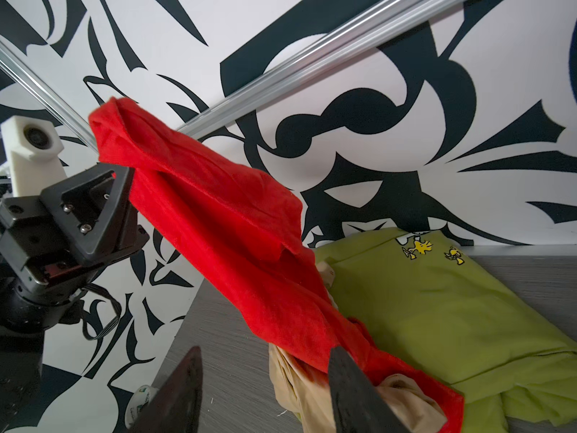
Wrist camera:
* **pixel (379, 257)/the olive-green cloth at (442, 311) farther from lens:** Pixel (379, 257)
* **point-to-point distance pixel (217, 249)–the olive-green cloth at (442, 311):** 390 millimeters
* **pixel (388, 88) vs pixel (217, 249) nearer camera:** Pixel (217, 249)
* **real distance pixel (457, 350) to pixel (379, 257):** 192 millimeters
